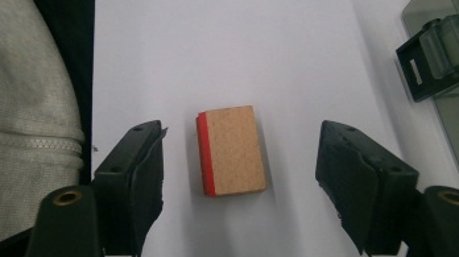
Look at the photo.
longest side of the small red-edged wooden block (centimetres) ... 3.5
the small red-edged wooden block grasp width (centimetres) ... 2.4
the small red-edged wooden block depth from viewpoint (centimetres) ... 11.2
